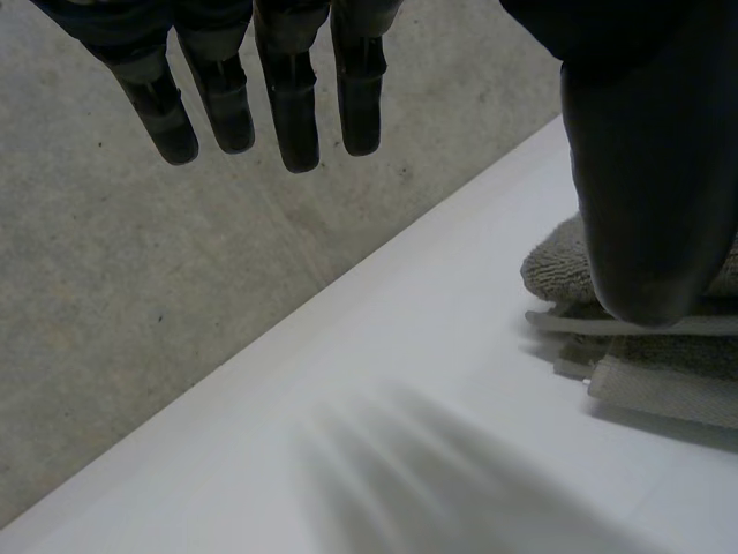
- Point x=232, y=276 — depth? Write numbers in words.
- Twenty-five inches
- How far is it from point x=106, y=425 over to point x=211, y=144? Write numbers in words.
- Fifteen inches
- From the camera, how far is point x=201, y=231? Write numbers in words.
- Twenty-four inches
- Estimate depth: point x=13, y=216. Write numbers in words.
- Twenty-one inches
